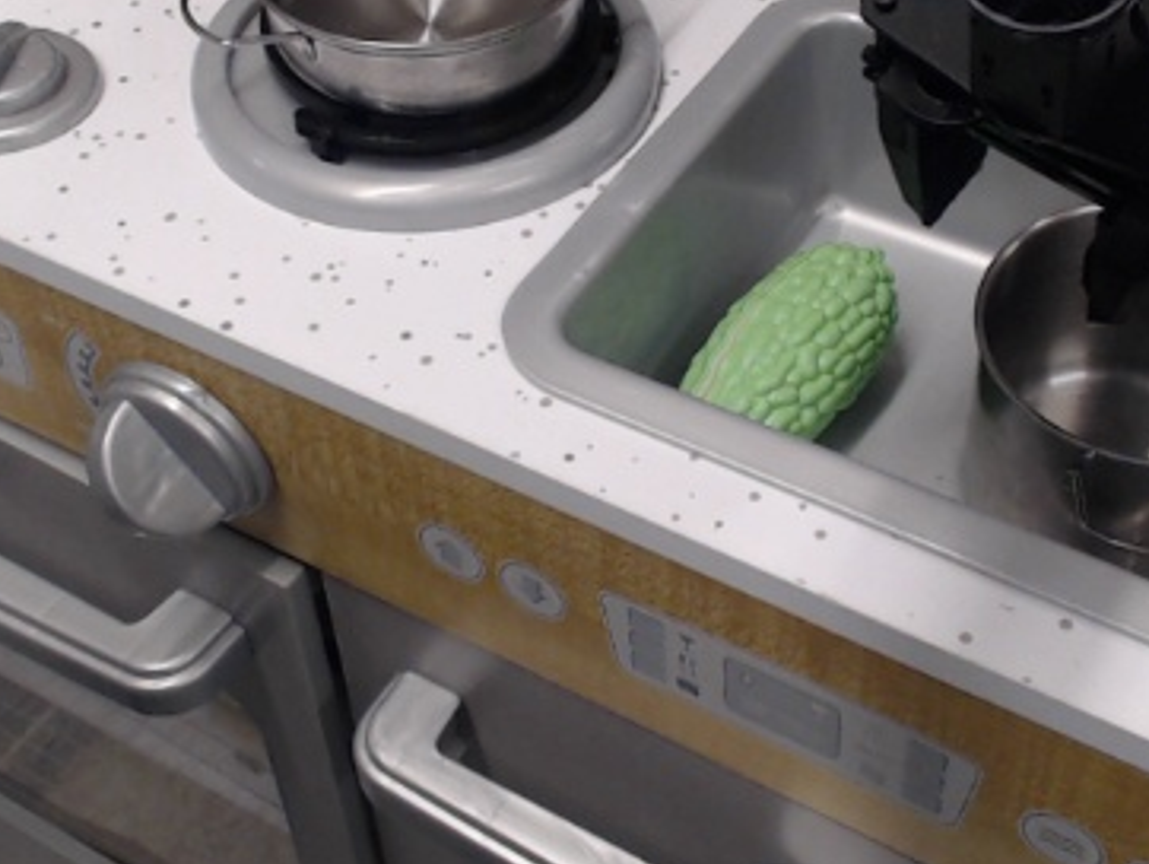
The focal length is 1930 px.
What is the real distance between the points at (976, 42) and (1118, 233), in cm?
5.7
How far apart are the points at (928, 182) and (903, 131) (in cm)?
2.3
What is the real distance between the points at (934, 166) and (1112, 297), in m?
0.06
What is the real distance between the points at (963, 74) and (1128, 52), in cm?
3.9
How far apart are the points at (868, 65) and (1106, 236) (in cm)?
7.7
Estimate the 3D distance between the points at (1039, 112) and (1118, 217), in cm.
3.2
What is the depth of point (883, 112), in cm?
48.1
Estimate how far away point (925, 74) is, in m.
0.47
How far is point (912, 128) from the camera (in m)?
0.48
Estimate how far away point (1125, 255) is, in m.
0.46
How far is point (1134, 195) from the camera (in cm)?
45.1
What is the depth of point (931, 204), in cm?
51.1
